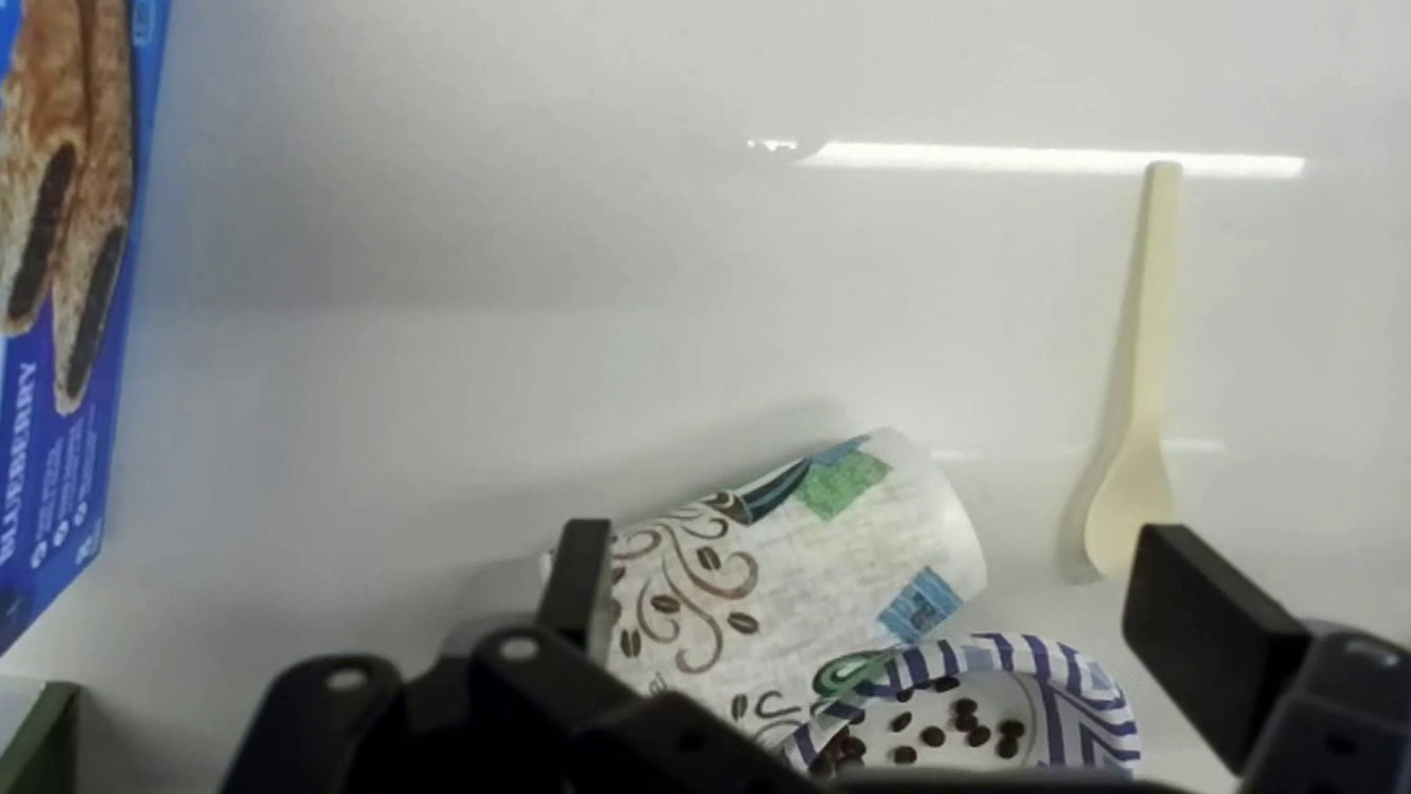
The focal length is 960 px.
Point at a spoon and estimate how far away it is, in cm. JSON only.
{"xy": [1134, 496], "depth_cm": 34.2}
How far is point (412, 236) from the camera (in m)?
0.271
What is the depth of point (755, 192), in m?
0.282
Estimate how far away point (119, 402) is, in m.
0.277
